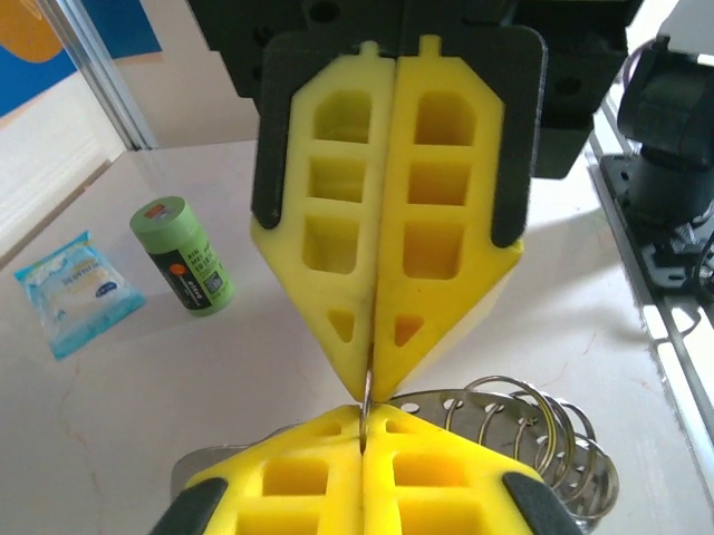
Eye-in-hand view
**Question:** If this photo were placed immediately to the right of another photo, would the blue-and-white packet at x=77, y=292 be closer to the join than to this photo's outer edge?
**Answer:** yes

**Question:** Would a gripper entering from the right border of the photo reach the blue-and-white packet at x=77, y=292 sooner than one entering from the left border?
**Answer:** no

